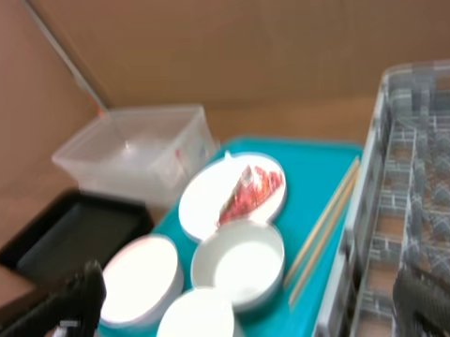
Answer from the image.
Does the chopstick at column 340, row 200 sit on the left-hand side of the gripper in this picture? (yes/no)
no
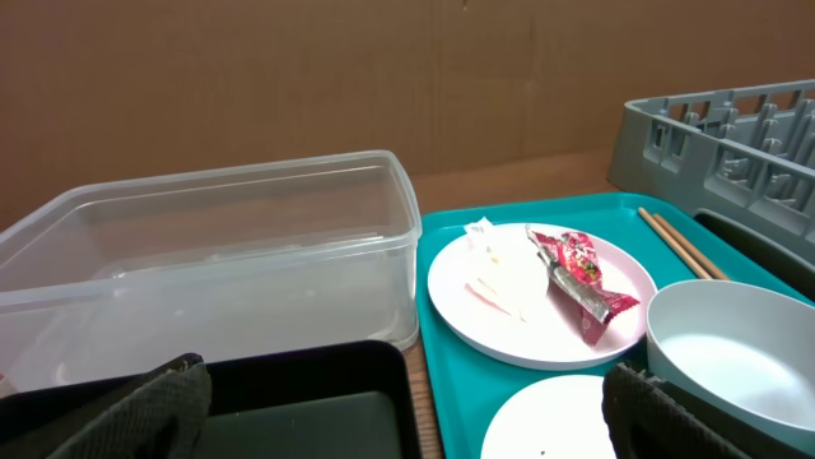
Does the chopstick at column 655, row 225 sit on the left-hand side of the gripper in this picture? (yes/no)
no
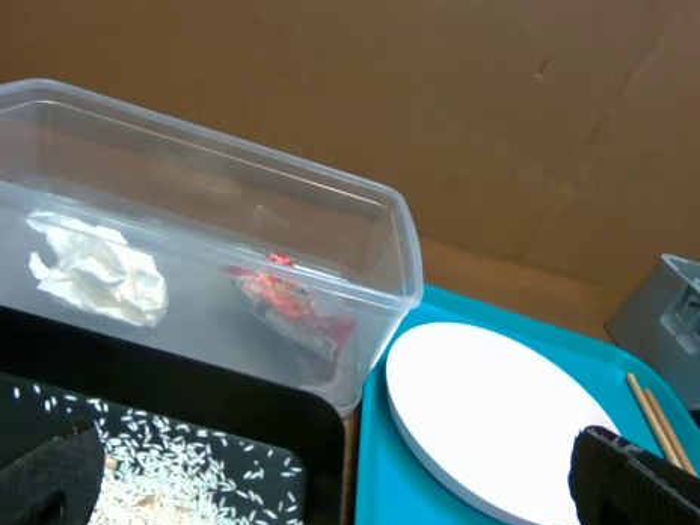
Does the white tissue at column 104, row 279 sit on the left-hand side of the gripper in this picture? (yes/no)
yes
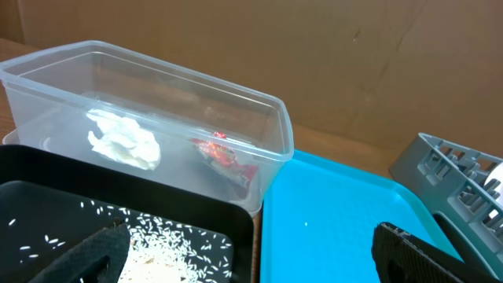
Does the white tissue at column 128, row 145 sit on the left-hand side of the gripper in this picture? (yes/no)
yes
